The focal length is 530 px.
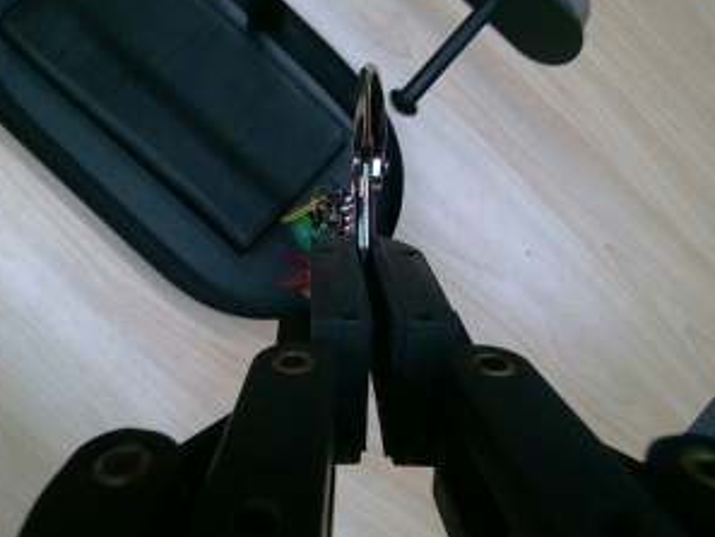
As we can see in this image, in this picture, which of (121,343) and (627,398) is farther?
(627,398)

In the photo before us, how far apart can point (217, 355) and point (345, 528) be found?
0.133m

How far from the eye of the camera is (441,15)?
32.6 cm

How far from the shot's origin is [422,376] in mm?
81

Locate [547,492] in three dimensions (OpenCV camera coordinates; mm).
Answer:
(18, 22, 53)

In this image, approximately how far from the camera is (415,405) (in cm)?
8.3

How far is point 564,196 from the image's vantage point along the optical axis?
341mm

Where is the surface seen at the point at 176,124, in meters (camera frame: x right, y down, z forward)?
(-0.107, -0.086, 0.302)

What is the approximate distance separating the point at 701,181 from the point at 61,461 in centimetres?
43.6

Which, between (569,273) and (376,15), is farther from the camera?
(569,273)

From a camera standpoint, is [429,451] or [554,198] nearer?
[429,451]

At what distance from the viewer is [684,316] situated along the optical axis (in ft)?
1.165

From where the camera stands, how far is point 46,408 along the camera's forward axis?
29.4 cm

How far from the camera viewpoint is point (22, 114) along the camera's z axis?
28.8 cm

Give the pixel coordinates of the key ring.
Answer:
[367,143]

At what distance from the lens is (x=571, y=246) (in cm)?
34.2

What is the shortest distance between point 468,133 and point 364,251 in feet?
0.767

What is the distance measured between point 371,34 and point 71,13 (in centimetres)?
17.9
